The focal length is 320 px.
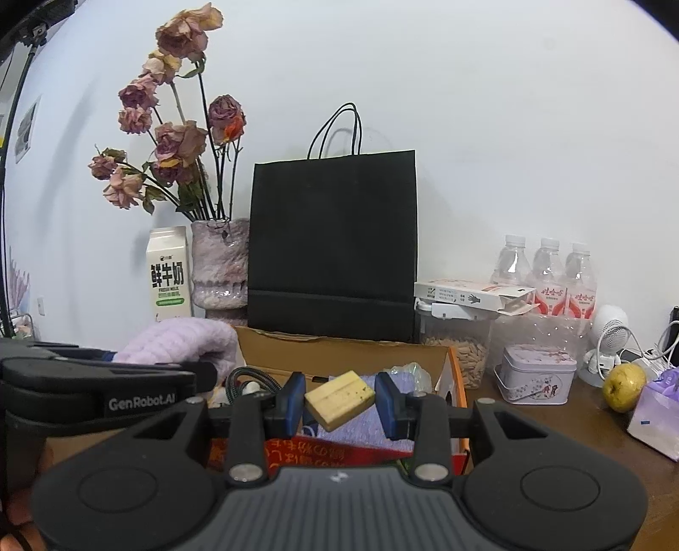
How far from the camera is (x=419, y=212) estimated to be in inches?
19.36

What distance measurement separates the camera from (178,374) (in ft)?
0.388

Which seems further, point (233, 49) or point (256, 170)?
point (233, 49)

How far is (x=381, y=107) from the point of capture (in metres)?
0.468

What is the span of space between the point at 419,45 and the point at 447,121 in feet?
0.564

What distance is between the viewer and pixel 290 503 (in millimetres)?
47

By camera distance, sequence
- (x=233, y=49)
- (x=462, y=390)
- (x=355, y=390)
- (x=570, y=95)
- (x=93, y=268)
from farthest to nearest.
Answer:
(x=93, y=268) → (x=233, y=49) → (x=570, y=95) → (x=462, y=390) → (x=355, y=390)

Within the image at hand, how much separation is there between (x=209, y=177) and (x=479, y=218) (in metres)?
0.500

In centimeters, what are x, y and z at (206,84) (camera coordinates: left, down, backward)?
(30.9, -50.8, -54.5)

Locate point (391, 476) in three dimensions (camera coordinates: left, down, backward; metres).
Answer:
(-0.010, 0.034, -0.055)

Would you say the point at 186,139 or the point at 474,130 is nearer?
the point at 186,139

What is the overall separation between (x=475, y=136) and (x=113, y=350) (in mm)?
1112

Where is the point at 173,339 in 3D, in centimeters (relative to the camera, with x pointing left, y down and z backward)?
(10.0, 2.0, -16.8)

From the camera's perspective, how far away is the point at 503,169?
17.04 inches

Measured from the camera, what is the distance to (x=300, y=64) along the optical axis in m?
0.484

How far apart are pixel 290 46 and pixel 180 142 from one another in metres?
0.344

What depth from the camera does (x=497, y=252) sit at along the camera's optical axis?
46.7 cm

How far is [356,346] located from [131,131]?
549 millimetres

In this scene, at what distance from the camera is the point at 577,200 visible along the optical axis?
1.313 feet

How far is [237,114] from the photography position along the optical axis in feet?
1.073

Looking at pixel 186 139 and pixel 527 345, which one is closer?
pixel 186 139

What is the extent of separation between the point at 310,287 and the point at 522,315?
1.066 ft

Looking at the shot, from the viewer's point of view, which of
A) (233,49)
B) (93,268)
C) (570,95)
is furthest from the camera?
(93,268)
